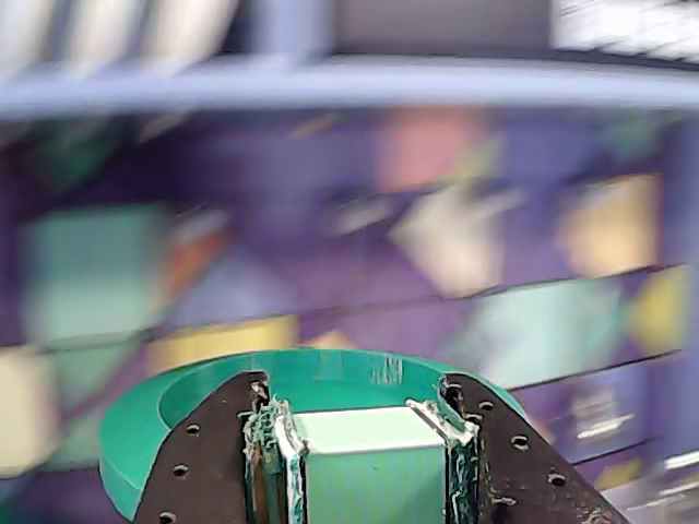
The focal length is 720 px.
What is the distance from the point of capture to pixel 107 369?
276mm

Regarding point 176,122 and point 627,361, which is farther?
point 627,361

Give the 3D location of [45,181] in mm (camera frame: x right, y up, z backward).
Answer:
(-122, 28, -257)

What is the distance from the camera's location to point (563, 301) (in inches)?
14.59

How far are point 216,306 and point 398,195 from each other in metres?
0.093

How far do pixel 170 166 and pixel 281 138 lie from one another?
0.046 meters

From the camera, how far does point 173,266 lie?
28.1cm

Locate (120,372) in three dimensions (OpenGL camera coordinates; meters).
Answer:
(-0.101, -0.045, -0.278)

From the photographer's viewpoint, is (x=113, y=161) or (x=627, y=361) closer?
(x=113, y=161)

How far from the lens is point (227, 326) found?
0.966 ft

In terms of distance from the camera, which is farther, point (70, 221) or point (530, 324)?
point (530, 324)

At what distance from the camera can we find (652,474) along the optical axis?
0.419 m

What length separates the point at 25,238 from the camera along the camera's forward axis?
0.257 metres

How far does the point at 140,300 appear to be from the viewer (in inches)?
10.94

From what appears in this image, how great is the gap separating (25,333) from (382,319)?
151 mm

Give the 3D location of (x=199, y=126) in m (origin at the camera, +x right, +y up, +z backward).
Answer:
(-0.069, 0.052, -0.277)

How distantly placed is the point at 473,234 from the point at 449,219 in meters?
0.015

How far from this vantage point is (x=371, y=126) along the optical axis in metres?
0.307

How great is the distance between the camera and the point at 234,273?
11.53 inches

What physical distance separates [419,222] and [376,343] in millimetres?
59

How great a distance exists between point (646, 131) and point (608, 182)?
3.5cm
